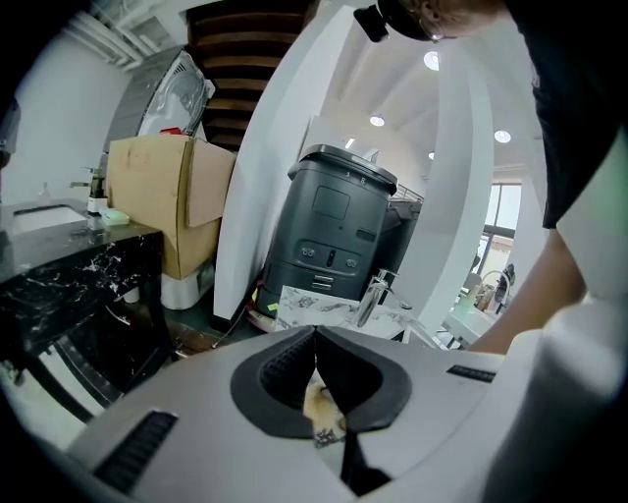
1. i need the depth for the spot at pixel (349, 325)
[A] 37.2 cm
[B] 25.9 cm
A
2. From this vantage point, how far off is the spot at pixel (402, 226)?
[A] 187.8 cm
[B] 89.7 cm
B
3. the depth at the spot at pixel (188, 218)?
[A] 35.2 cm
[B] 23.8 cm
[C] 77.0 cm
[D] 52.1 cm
A
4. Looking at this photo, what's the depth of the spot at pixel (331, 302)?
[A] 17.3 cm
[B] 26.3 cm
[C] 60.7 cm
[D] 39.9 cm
D
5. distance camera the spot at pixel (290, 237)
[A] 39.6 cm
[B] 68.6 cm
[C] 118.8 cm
B
